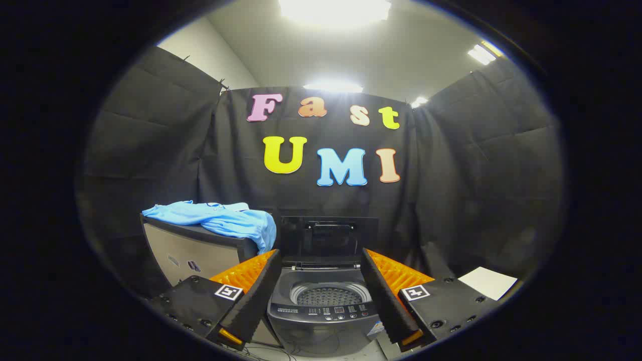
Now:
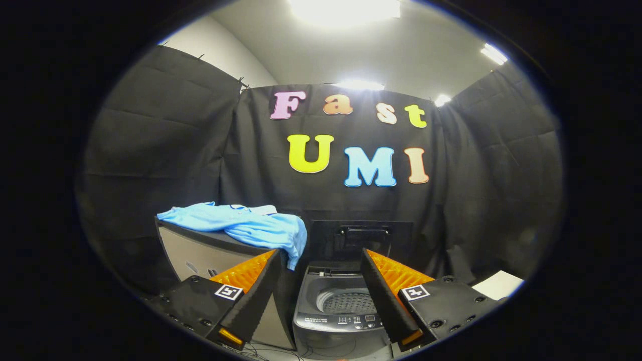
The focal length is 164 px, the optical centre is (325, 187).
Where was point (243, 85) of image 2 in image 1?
[223, 87]
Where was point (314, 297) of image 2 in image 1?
[287, 290]
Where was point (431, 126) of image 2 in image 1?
[404, 127]
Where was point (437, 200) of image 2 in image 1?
[409, 199]
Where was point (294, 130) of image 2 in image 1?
[269, 132]
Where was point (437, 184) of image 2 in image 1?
[408, 183]
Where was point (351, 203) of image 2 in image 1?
[324, 202]
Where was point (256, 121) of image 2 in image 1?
[233, 122]
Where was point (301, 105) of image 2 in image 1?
[277, 107]
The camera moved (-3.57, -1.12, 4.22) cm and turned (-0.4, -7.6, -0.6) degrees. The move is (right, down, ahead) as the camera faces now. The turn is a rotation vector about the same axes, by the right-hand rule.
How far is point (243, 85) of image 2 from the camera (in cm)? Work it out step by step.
In image 1: (223, 87)
Lens distortion: too large to triangulate
Depth by eye ≈ 108.1 cm
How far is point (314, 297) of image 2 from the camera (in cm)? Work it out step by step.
In image 1: (287, 290)
Lens distortion: too large to triangulate
Depth by eye ≈ 41.3 cm
